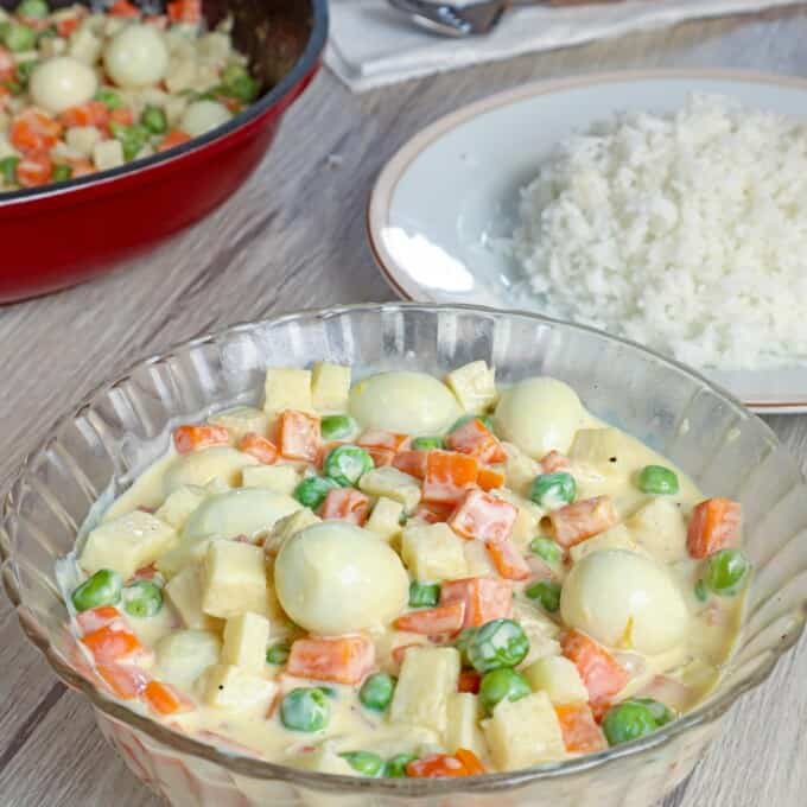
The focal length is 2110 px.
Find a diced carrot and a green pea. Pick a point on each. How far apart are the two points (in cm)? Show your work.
Diced carrot: pixel (595, 668), depth ≈ 40.6 cm
Green pea: pixel (497, 646), depth ≈ 40.3 cm
Gap in the image plane ≈ 2.0 cm
Depth gap = 40.6 − 40.3 = 0.3 cm
Distance = √(gap in the image plane² + depth gap²) = √(2.0² + 0.3²) = 2.0 cm
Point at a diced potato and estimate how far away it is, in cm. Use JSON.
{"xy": [127, 544], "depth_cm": 43.7}
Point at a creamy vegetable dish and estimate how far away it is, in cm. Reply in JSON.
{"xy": [411, 580], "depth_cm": 42.7}
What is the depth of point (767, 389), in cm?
51.5
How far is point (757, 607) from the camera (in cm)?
42.2
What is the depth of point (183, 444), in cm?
47.6
